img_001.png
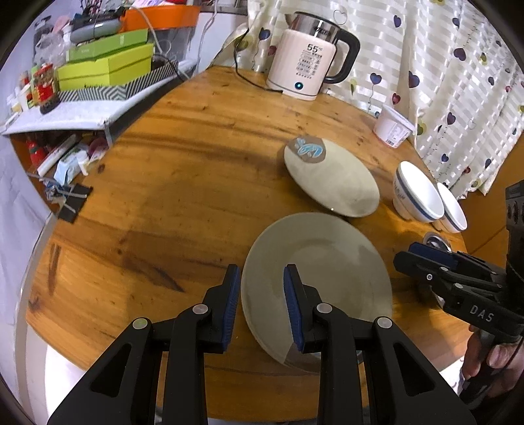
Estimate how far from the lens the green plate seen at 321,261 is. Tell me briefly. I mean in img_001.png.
0.180 metres from the camera.

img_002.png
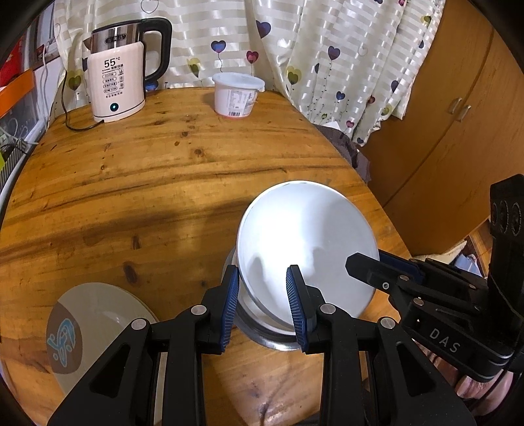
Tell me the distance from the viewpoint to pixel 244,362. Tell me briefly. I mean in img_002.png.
The camera is 0.166 metres from pixel 244,362.

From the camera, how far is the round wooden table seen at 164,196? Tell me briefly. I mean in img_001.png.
0.191 metres, roughly.

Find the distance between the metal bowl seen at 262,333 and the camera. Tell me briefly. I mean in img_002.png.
Depth: 0.152 metres.

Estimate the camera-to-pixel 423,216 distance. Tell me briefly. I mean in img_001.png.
Pixel 423,216 sits about 0.222 metres away.

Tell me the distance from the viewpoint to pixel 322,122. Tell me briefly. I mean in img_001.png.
Looks like 0.384 metres.

